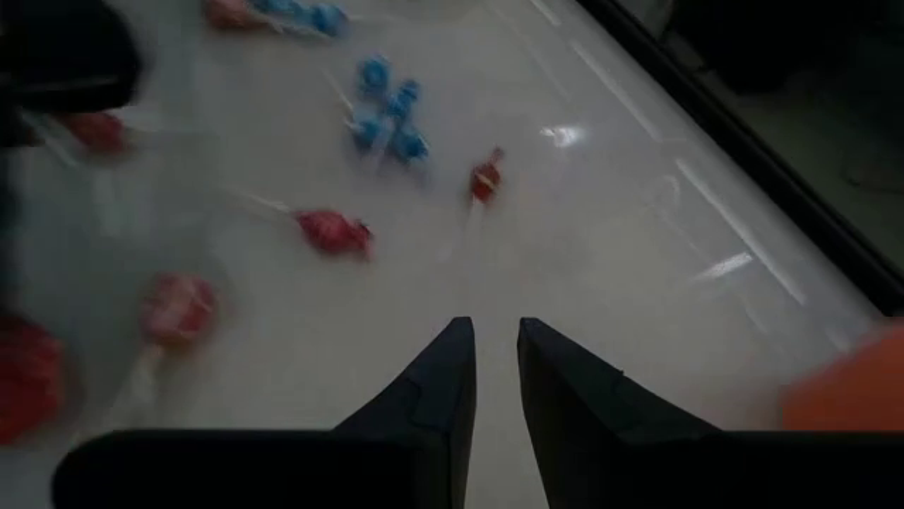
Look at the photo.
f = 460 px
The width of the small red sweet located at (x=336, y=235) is 0.9 inches.
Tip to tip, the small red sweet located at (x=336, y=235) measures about 1.4 inches.
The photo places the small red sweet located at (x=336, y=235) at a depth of 9.5 inches.
